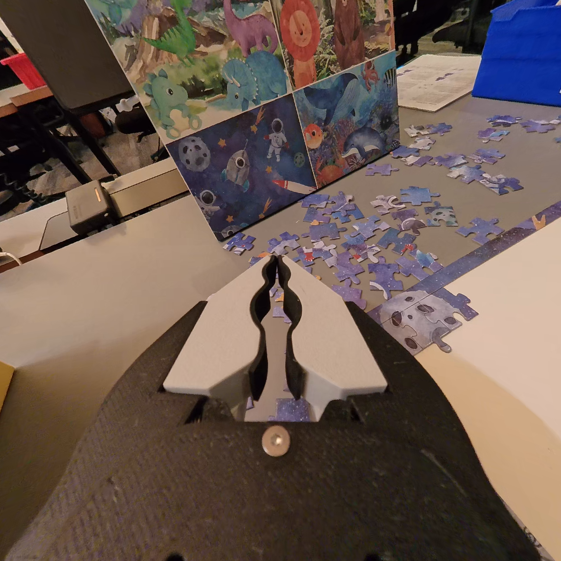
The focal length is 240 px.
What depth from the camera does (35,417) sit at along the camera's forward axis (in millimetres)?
194

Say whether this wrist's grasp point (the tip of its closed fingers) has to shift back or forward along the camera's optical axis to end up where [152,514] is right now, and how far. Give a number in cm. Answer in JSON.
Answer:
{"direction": "back", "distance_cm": 11.2}

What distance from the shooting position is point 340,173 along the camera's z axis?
0.32m

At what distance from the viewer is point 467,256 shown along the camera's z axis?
0.707 feet

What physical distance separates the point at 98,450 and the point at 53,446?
7.96 inches

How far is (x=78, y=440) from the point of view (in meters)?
0.18

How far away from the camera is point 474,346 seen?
0.17 m

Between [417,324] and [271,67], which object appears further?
[271,67]

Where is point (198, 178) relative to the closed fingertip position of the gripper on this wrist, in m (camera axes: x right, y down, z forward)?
(-0.088, -0.094, 0.099)

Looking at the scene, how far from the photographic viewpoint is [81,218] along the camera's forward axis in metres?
0.34

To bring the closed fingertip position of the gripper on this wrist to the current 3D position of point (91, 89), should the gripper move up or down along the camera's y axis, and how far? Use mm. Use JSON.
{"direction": "up", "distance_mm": 158}

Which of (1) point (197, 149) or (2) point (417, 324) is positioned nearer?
(2) point (417, 324)

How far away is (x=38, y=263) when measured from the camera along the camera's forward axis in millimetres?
328

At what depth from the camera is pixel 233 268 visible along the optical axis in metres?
0.26

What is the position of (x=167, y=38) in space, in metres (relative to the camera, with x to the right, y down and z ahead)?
(-0.097, -0.208, 0.203)

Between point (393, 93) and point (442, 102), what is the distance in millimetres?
178

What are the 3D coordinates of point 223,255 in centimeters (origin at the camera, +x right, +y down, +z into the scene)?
(-6.7, -2.9, 27.5)

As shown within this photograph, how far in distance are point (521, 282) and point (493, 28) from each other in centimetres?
41.3

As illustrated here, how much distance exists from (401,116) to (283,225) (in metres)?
0.33

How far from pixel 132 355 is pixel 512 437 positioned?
282 mm

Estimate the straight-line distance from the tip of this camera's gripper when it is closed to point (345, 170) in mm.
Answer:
238

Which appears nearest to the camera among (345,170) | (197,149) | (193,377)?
(193,377)

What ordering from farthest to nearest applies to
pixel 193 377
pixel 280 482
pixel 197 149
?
pixel 197 149 → pixel 193 377 → pixel 280 482

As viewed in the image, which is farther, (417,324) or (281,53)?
(281,53)

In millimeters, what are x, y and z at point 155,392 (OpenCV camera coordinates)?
(-34, 30, 63)

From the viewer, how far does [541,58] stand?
0.33m

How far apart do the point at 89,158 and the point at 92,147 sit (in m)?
1.64
